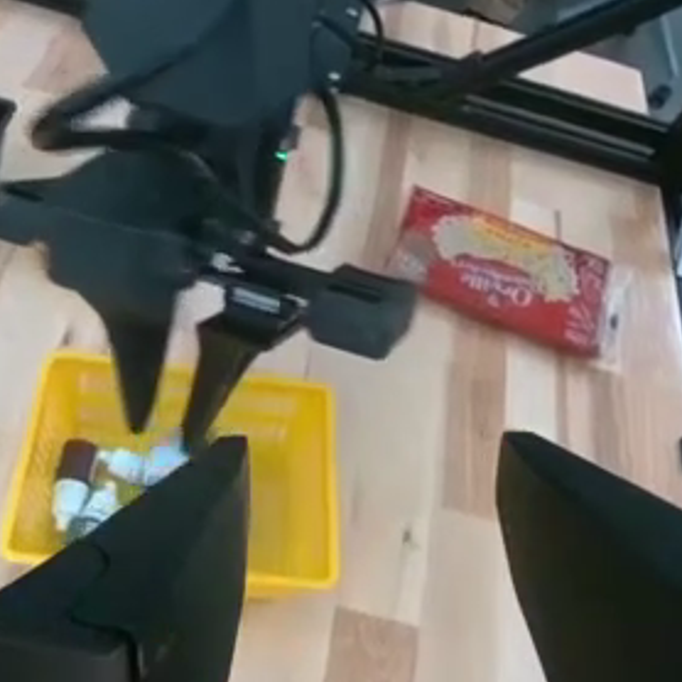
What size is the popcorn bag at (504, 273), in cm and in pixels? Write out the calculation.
Real span ≈ 17.6 cm
Edge pixels: (401, 233), (616, 317)
Span in the image = √((616 - 401)² + (317 - 233)²) = 231 px
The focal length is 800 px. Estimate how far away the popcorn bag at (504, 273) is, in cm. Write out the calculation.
Distance = focal length · real span / span in the image = 800 · 17.6 / 231 = 61.0 cm
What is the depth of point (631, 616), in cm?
7.2
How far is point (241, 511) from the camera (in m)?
0.093
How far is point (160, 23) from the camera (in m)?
0.220
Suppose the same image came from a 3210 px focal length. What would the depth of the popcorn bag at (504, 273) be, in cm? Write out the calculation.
Distance = focal length · real span / span in the image = 3210 · 17.6 / 231 = 244.6 cm
